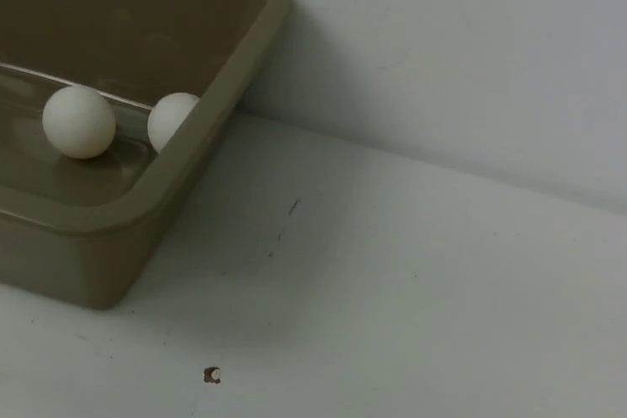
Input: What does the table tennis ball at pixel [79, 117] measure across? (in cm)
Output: 4.0 cm
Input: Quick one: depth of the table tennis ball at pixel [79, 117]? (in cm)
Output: 43.0 cm
